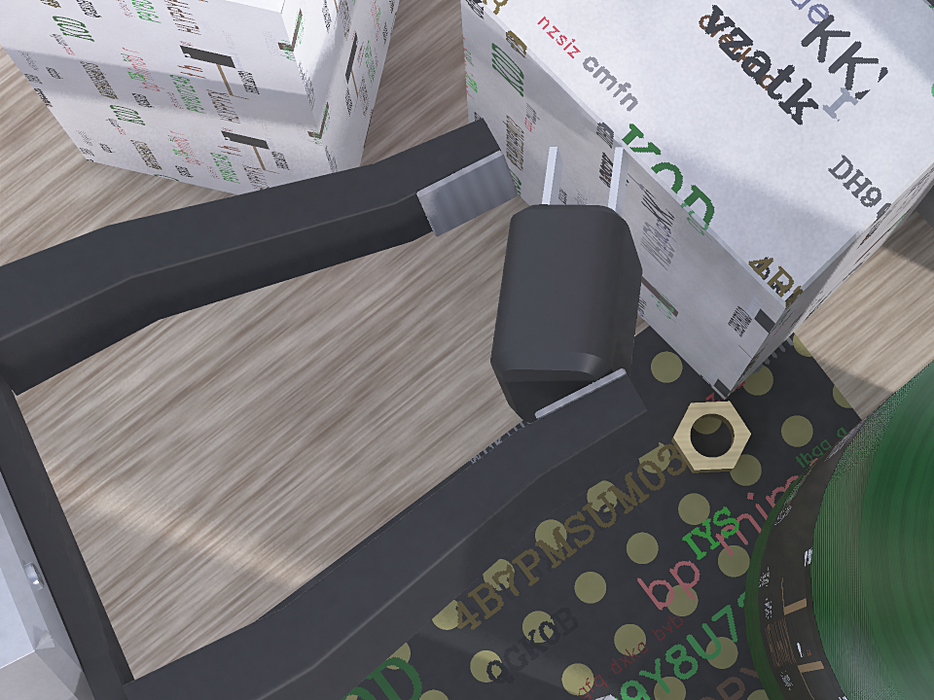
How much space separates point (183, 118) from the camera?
24.67 inches

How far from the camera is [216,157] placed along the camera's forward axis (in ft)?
2.188

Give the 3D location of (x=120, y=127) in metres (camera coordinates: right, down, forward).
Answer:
(-0.078, -0.050, 0.657)

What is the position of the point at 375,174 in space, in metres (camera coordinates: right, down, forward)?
(-0.017, -0.033, 0.556)

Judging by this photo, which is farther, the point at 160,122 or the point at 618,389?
the point at 160,122

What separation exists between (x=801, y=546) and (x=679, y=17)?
0.105m

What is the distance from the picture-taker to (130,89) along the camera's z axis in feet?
1.996

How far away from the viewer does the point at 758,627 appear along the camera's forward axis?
2.176 feet

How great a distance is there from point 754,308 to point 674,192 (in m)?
0.036

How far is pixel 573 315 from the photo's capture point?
0.526 meters

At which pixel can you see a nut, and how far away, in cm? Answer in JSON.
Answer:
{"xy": [722, 414], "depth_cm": 69.5}

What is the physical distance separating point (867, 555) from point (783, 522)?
0.161m

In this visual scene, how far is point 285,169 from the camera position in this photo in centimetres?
66.1

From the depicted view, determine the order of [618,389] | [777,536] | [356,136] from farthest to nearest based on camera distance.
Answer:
[356,136]
[777,536]
[618,389]

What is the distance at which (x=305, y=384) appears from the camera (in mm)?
707

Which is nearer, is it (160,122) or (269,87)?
(269,87)

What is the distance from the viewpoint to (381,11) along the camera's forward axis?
68.0cm

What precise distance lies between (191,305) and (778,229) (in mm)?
114
